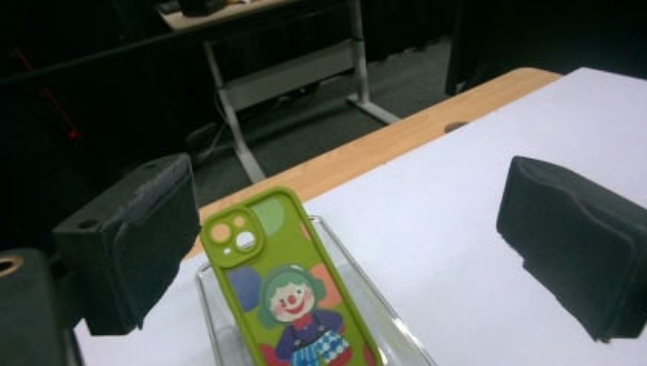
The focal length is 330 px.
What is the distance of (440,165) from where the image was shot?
40.0cm

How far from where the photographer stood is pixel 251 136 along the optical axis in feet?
6.202

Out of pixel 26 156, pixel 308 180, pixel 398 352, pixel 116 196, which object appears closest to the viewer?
pixel 116 196

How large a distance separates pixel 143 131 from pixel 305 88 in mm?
1013

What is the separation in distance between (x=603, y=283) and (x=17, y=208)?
1490 millimetres

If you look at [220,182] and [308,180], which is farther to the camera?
[220,182]

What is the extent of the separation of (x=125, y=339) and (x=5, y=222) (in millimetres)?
1171

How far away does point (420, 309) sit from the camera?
263 millimetres

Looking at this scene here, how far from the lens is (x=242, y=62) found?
1.759m

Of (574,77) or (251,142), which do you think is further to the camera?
(251,142)

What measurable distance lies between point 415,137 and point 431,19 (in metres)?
2.334

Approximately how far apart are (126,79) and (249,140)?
649 mm

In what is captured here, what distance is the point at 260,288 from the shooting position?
0.741 feet

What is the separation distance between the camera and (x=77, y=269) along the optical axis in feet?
0.205

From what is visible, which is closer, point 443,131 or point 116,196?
point 116,196

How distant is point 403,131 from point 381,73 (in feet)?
6.243

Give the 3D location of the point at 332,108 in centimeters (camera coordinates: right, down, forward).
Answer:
(5.5, -44.6, 200.0)

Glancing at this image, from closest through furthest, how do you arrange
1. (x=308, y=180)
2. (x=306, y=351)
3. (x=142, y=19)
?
(x=306, y=351), (x=308, y=180), (x=142, y=19)

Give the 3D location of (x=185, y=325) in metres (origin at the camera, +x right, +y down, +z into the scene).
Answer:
(-0.119, 0.122, 0.285)

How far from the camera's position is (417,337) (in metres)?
0.246

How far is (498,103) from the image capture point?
0.525 m

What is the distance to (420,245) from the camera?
313mm

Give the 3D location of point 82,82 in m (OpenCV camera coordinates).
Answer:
(-1.043, -0.435, 1.432)
